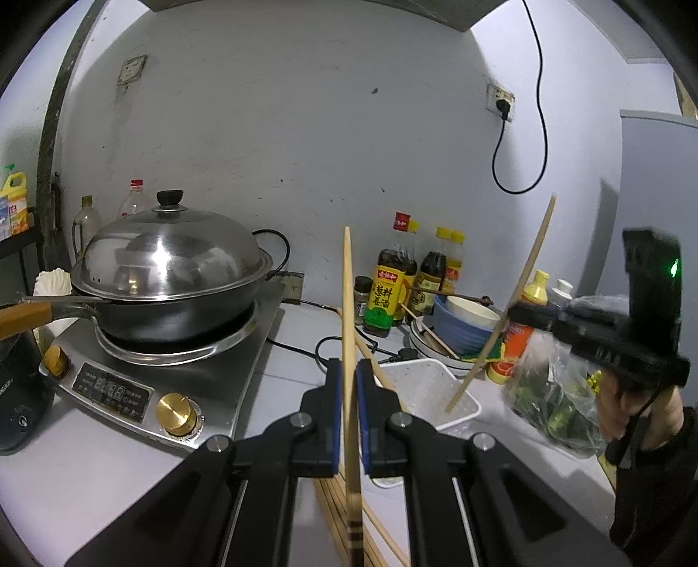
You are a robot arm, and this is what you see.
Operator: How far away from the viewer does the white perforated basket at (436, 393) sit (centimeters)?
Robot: About 31.1 centimeters
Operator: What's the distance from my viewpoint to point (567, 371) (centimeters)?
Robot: About 32.2 centimeters
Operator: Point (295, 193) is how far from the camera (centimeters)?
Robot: About 56.4 centimeters
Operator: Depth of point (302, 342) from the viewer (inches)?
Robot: About 20.2 inches
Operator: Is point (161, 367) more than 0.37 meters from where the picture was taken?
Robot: No
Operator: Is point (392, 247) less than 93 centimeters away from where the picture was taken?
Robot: Yes
